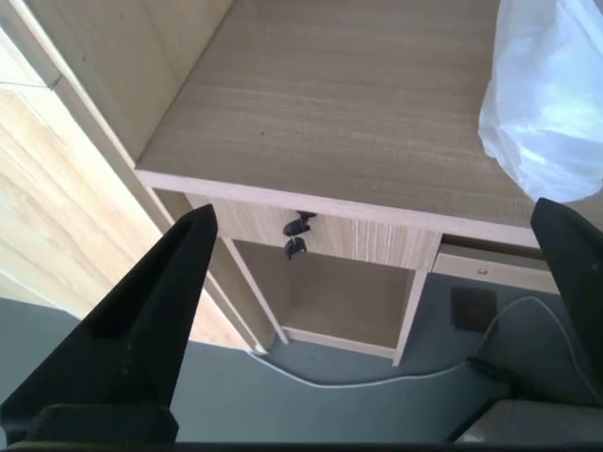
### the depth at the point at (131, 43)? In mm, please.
413

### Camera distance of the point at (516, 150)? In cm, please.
33.4

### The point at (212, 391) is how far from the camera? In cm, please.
102.8

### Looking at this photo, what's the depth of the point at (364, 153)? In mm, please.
423

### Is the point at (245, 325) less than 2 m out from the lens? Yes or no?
yes

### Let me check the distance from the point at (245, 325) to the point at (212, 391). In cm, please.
28.0

